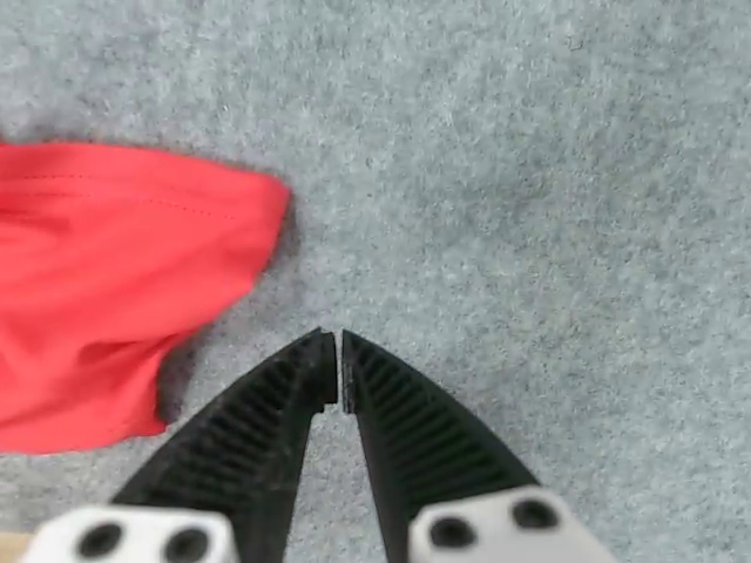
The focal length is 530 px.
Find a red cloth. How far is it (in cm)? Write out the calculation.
Pixel: (129, 245)
Edges: (144, 150), (144, 435)
Apparent size = 435 − 150 = 285 px
Real size ≈ 9.9 cm
Distance from the camera = focal length × real size ÷ apparent size = 530 × 9.9 ÷ 285 = 18.4 cm
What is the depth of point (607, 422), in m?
0.23
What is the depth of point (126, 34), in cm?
16.7
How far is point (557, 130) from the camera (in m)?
0.20
